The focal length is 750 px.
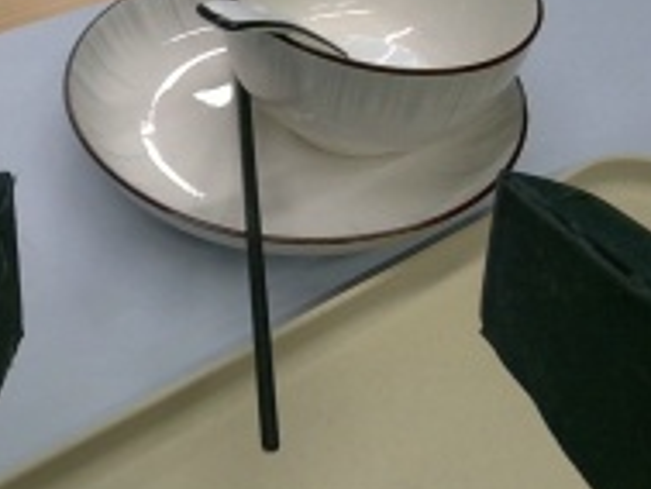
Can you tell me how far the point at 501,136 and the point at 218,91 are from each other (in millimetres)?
116

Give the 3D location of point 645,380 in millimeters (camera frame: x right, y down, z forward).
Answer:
(30, 13, 80)

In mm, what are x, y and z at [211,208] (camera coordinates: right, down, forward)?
(-42, -13, 271)

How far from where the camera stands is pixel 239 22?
212 millimetres

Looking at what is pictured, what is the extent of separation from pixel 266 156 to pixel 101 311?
3.65 inches

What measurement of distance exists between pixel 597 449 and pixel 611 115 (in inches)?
11.62

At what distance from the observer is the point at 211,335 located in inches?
9.77

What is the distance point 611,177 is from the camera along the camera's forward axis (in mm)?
316

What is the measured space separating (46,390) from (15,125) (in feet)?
0.428

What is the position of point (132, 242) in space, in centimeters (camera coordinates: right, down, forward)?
(-7.1, 0.0, 26.8)

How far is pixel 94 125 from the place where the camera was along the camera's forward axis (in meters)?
0.275

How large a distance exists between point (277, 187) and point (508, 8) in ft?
0.359

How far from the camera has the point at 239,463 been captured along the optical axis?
0.218 meters

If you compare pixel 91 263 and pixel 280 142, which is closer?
pixel 91 263

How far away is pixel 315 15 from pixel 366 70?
89 mm

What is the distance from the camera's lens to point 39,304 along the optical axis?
0.245 metres

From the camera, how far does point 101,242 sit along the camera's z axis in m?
0.266

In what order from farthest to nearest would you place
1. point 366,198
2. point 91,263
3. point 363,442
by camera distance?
point 366,198, point 91,263, point 363,442

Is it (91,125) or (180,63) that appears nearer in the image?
(91,125)

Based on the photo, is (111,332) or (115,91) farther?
(115,91)

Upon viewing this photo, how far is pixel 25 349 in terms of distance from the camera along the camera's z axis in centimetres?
23.3

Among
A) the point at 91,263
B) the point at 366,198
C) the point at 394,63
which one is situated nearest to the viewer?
the point at 91,263

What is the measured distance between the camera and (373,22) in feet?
1.056
